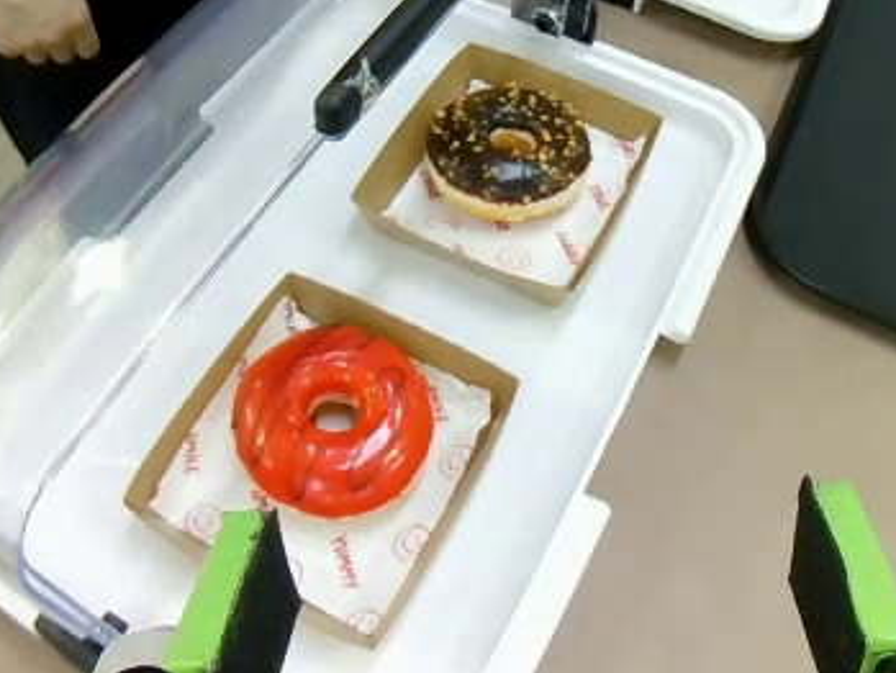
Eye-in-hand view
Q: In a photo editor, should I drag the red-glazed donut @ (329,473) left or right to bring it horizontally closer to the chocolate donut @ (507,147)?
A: right
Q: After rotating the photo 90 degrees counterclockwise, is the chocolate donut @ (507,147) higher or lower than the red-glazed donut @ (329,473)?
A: higher
